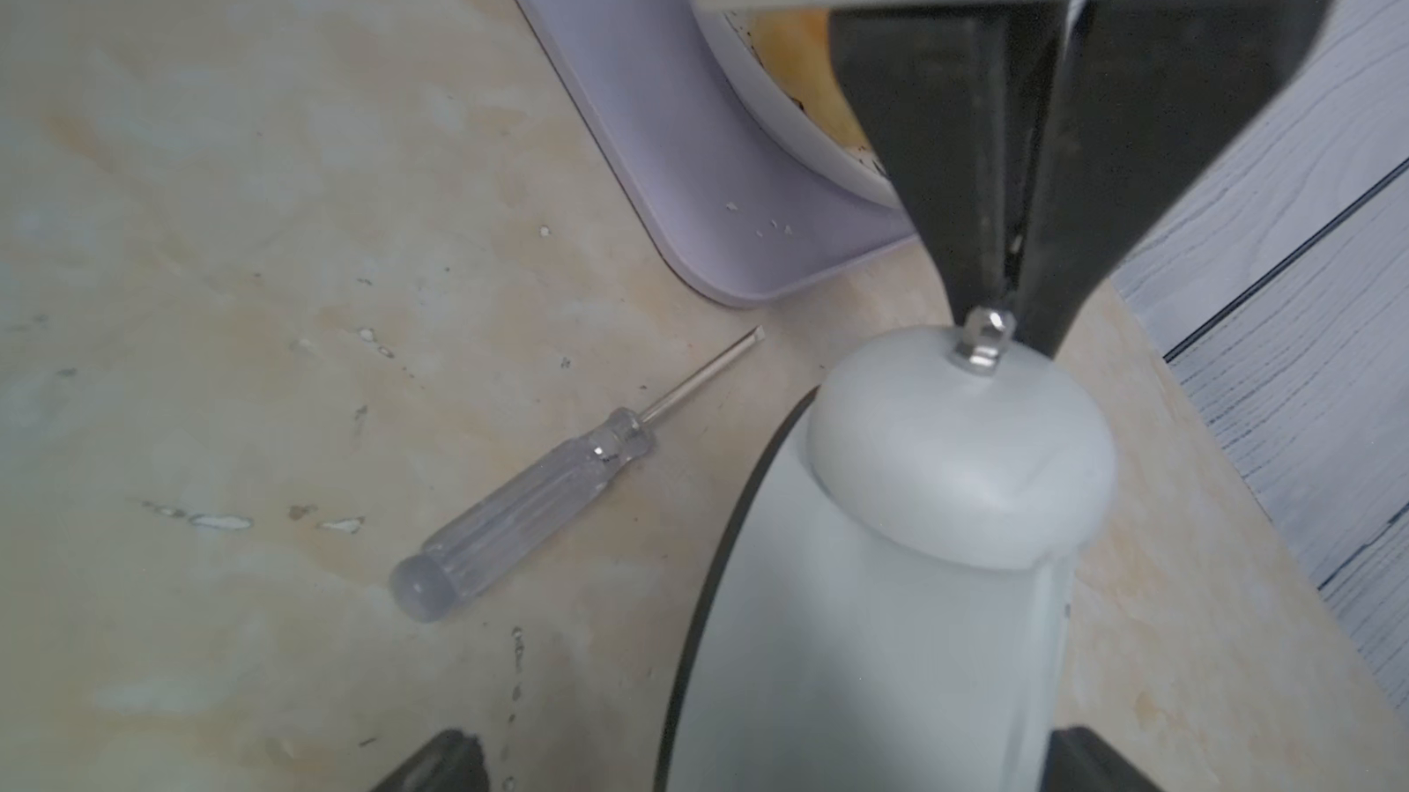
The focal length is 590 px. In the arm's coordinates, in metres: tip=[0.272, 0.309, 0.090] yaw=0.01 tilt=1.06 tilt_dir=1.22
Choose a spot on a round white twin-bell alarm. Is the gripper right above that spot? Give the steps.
Round white twin-bell alarm: at (860, 641)
Going straight down, the gripper lands at: (768, 736)
Gap right in the picture ~ 0.003 m
Gap up in the picture ~ 0.011 m
Picture right, in the arm's axes = (cos(yaw), sin(yaw)) = (cos(0.01), sin(0.01)) = (1.000, 0.010)
Picture up, in the arm's axes = (-sin(yaw), cos(yaw)) = (-0.010, 1.000)
Move = gap right * picture right + gap up * picture up = 0.003 * (1.000, 0.010) + 0.011 * (-0.010, 1.000) = (0.003, 0.011) m
Target = tip + move = (0.272, 0.309) + (0.003, 0.011) = (0.275, 0.320) m
Distance to move = sqrt(0.003**2 + 0.011**2) = 0.011 m
Lined up (within 0.02 m)? 0.011 < 0.02, so yes
